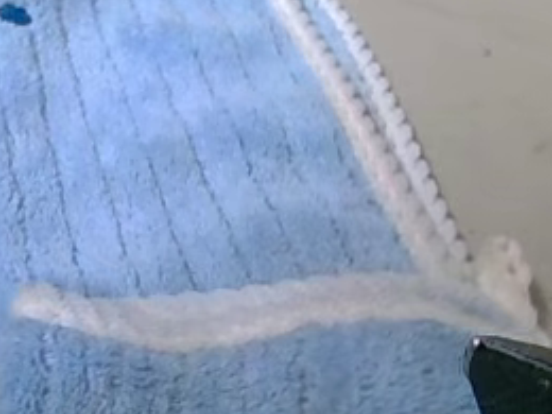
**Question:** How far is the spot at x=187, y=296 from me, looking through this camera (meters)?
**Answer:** 0.182 m

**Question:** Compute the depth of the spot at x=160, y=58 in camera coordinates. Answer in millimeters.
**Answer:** 249 mm

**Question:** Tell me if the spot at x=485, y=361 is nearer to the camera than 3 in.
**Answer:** No

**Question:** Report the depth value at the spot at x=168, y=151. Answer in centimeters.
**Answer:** 22.0 cm

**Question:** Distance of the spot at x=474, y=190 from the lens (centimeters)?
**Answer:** 22.6 cm

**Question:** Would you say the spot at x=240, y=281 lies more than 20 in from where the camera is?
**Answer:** No

